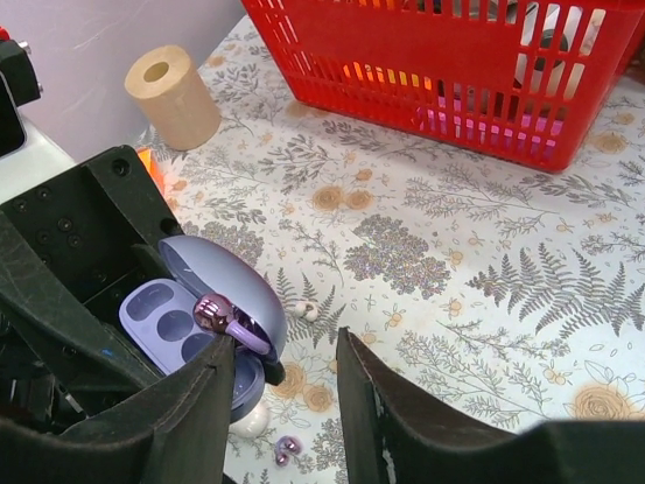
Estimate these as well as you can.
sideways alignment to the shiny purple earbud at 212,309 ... Left by 2.3 cm.
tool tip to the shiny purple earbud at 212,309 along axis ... 0.6 cm.
